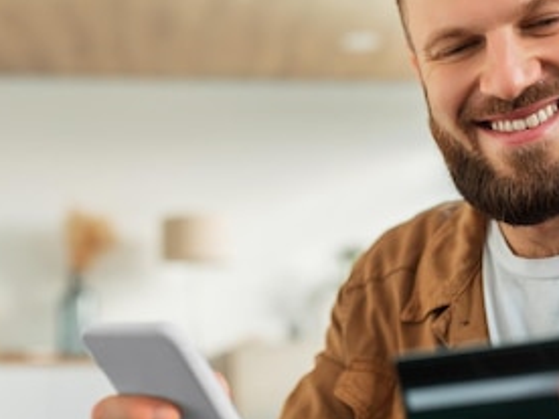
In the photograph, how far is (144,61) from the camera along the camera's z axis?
6.92 m

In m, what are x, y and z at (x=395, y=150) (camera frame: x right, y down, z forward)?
(0.76, -0.38, 7.49)

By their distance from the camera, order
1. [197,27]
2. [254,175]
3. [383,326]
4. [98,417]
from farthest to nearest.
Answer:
1. [254,175]
2. [197,27]
3. [383,326]
4. [98,417]

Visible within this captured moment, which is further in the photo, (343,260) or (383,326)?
(343,260)

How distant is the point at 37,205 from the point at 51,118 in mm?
558

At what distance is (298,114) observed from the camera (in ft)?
24.5

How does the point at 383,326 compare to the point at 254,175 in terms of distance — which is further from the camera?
the point at 254,175

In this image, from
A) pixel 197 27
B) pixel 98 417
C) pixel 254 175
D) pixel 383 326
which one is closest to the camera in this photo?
pixel 98 417

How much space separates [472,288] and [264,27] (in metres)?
4.86

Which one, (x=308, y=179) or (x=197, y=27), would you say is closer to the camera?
(x=197, y=27)

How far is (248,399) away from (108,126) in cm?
522

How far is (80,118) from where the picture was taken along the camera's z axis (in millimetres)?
7295

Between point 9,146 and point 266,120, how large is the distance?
1625 millimetres

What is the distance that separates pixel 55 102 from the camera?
7299 mm

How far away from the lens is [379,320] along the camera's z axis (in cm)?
155

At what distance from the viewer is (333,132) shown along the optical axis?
747 cm

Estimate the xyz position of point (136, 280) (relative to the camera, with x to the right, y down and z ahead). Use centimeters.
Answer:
(-90, 45, 723)

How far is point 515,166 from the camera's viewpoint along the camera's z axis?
1360 mm

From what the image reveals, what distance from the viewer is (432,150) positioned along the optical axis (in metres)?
7.53

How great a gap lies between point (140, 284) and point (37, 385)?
3.56ft

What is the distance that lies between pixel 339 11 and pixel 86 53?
1648mm

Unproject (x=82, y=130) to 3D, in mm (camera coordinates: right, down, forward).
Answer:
(-1243, -496, 7285)

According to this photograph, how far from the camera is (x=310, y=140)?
24.4 ft
